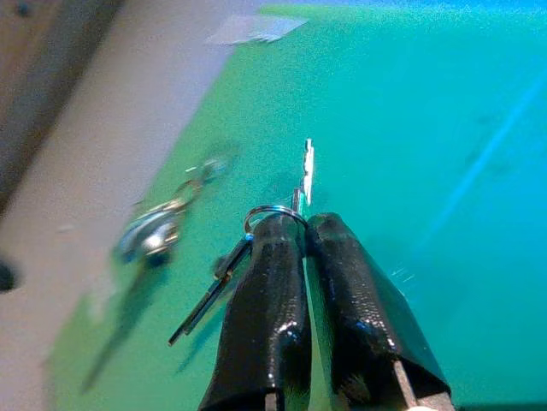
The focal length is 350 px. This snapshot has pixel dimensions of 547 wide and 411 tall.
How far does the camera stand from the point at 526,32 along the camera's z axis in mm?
147

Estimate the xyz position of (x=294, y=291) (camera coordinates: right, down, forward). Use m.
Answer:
(0.004, 0.017, 0.066)

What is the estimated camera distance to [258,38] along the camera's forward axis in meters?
0.32

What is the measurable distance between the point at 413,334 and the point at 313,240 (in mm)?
33

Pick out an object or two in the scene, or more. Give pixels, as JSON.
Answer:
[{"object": "keys", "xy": [226, 273]}]

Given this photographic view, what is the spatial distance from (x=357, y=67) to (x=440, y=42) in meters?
0.05

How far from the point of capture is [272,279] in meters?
0.07

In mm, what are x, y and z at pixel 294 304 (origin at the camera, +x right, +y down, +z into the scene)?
(4, 19, 63)

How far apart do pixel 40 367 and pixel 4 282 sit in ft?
0.98

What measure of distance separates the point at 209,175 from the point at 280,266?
0.22 meters

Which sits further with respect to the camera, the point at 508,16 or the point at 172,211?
the point at 172,211

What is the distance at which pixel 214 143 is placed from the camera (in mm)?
294

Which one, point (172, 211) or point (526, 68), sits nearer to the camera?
point (526, 68)

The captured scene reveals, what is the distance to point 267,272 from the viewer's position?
69 millimetres

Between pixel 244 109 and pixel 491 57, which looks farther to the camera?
pixel 244 109

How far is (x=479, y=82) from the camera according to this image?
0.495 feet

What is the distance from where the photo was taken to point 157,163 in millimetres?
359

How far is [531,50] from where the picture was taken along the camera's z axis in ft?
0.47
